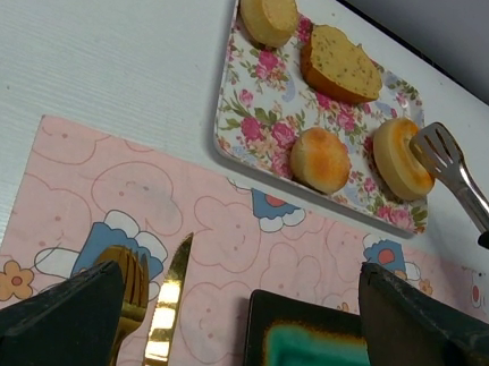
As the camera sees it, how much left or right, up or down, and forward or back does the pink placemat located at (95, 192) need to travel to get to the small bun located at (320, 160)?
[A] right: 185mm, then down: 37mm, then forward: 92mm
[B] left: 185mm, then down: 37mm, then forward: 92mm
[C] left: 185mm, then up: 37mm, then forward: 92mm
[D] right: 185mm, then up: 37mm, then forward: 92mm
[D] right: 185mm, then up: 37mm, then forward: 92mm
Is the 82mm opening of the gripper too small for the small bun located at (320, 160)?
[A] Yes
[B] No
[B] No
